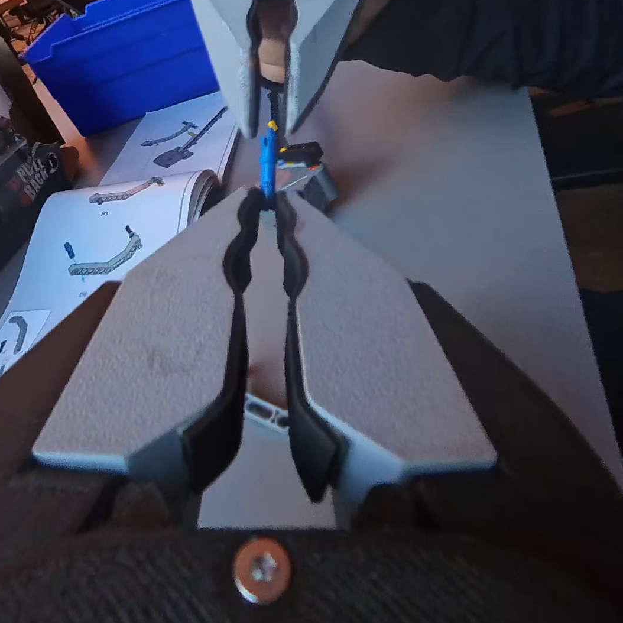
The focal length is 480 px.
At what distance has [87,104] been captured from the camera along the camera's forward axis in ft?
1.541

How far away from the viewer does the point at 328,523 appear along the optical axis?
0.180 m

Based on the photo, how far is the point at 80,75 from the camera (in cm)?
44.5

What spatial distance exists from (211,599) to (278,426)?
0.496ft

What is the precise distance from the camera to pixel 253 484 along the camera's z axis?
0.639 feet

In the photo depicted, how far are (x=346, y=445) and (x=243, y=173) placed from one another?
31.7 cm

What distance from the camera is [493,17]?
28.1cm

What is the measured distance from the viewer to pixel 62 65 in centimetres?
43.1

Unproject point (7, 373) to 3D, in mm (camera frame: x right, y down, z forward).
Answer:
(-49, 9, 74)

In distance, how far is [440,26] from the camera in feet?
0.915

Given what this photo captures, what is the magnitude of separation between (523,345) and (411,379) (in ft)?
0.474

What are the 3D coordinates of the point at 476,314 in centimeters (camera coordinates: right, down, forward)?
(7.1, -0.2, 22.2)

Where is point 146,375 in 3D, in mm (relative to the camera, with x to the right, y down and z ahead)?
(-27, 9, 76)

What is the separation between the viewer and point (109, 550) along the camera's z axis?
0.054 meters

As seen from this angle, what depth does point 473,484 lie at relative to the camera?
0.068 m

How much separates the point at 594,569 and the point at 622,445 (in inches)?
10.31
